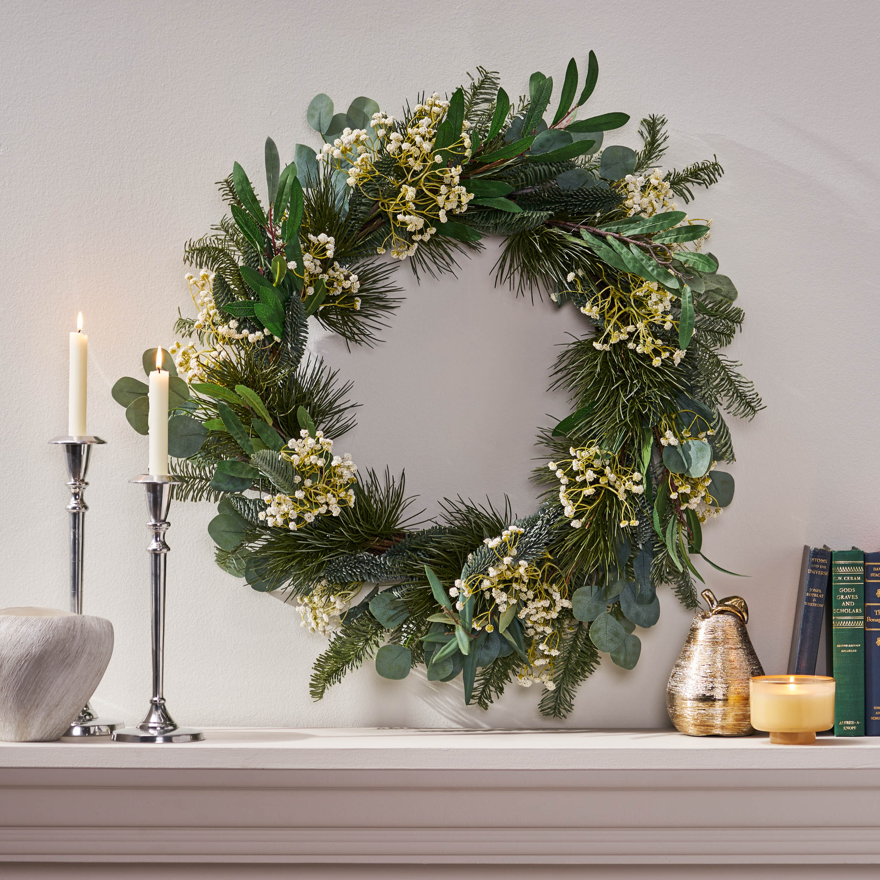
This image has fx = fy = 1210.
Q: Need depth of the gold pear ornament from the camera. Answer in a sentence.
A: Its depth is about 4.0 feet.
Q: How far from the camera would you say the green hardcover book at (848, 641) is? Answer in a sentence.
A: The camera is 4.2 feet from the green hardcover book at (848, 641).
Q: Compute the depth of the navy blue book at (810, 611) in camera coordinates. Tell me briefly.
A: Approximately 4.2 feet.
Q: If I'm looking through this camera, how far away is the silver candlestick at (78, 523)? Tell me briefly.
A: Close to 4.2 feet.
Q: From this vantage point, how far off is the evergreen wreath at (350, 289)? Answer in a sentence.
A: Its depth is about 4.3 feet.
